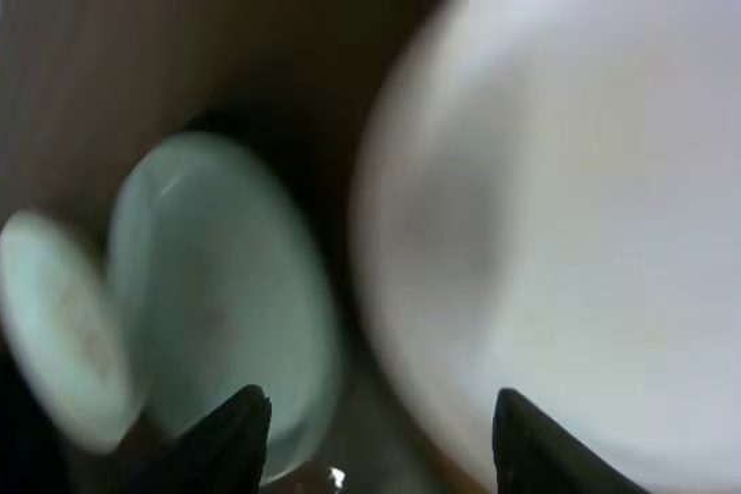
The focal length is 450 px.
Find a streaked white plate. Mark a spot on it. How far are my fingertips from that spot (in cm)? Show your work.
Where the fingertips would meet: pixel (376, 408), depth ≈ 9.5 cm
Streaked white plate: pixel (61, 330), depth ≈ 38.3 cm
Ahead = object depth − fingertip depth = 38.3 − 9.5 = 28.8 cm
Right of the fingertips ≈ -27.4 cm
Down from the fingertips ≈ 3.9 cm
Straight-line distance = √(ahead² + right² + down²) = √(28.8² + (-27.4)² + 3.9²) = 39.9 cm
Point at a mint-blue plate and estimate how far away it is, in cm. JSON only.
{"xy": [217, 287], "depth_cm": 26.6}
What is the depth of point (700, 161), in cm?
12.6
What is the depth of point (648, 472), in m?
0.144
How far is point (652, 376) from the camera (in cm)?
14.0
